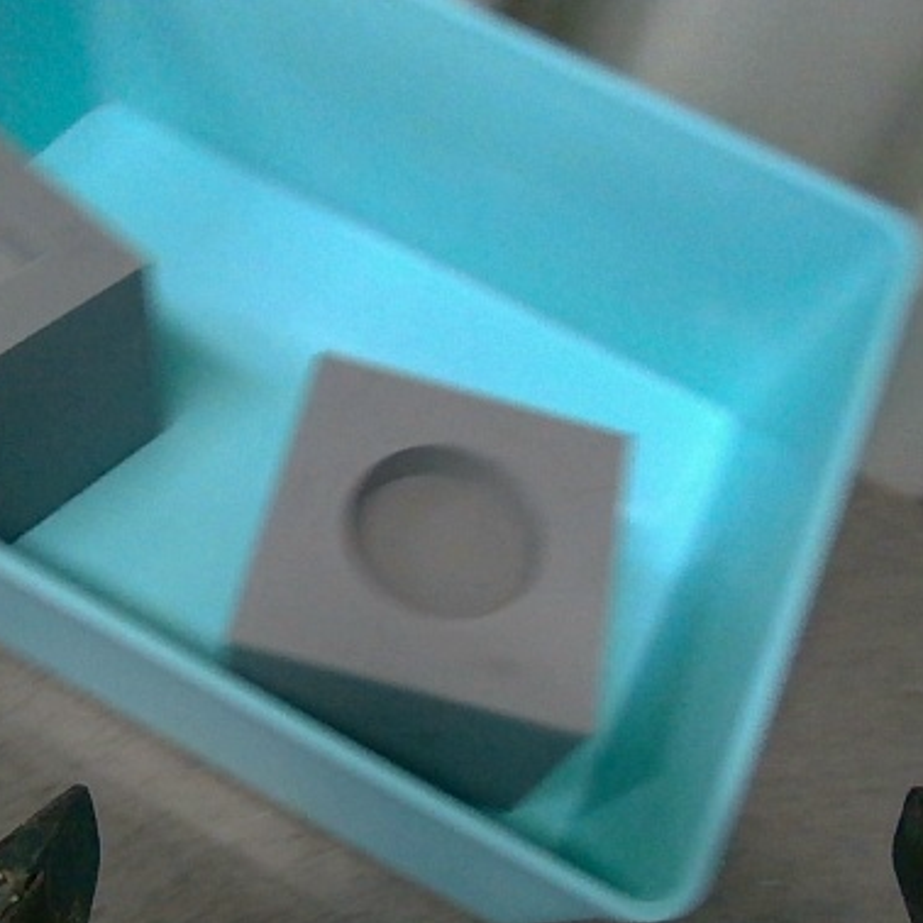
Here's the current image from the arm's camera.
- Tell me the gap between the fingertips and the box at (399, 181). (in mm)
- 324 millimetres
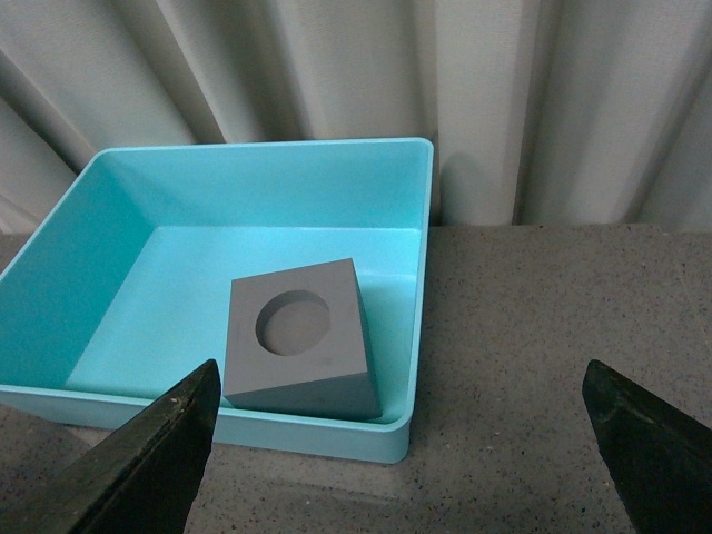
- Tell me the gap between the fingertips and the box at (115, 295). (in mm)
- 419 millimetres
